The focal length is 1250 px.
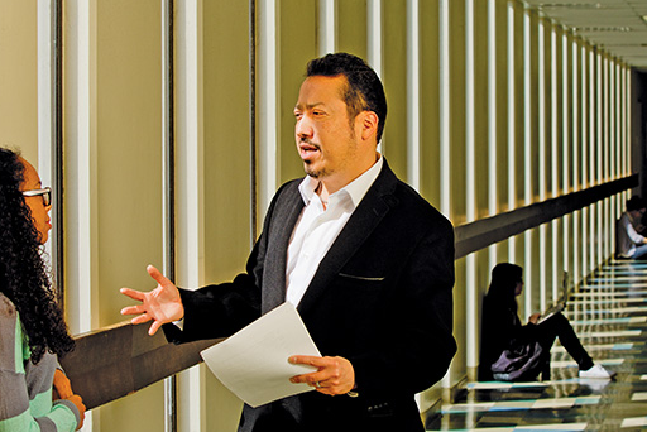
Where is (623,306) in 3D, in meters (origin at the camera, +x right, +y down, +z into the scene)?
(3.29, 0.99, 13.68)

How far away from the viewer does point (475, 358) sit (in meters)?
9.67

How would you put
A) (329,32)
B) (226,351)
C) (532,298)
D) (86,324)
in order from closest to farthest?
(226,351) → (86,324) → (329,32) → (532,298)

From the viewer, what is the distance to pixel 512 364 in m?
9.21

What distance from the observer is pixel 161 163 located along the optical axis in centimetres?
440

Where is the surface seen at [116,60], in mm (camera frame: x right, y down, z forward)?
(-660, -499, 4025)

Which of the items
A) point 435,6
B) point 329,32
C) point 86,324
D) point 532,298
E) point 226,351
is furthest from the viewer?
point 532,298

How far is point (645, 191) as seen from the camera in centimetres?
2611

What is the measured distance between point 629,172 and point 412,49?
16.4 m

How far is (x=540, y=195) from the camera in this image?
517 inches

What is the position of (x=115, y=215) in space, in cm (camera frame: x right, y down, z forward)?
(-67, 0, 405)

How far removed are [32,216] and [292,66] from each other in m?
2.85

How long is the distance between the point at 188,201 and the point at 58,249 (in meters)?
0.93

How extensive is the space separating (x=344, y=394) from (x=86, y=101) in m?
1.56

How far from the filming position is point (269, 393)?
2.67 metres

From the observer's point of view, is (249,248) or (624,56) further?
(624,56)

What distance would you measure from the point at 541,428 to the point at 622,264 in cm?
1171

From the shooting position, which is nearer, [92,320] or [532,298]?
[92,320]

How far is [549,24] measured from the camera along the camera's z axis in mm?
13567

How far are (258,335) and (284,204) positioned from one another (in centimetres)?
56

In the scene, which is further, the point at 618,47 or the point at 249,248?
the point at 618,47

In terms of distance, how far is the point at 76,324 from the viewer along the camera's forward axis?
385 cm

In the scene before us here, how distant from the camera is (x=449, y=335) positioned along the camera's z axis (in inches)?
106
